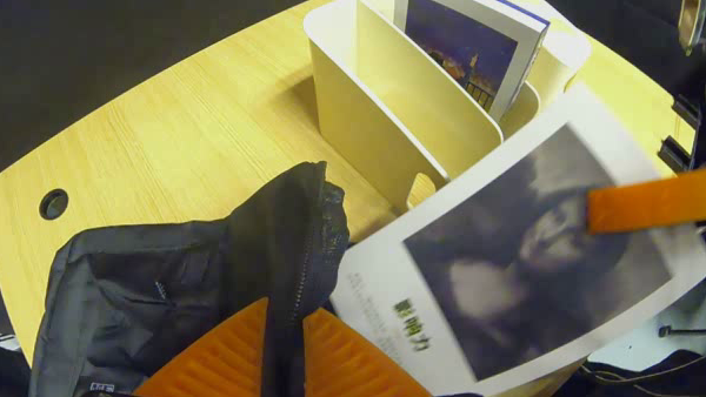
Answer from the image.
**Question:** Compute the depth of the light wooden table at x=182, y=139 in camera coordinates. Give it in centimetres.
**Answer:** 48.7

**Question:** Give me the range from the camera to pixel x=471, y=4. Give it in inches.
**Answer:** 11.9

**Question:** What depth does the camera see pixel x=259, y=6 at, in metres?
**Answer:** 0.538

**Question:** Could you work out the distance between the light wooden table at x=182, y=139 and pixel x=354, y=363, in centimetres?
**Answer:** 47.6

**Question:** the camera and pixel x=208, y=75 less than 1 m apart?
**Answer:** yep

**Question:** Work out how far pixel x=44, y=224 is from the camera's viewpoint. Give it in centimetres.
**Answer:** 40.5

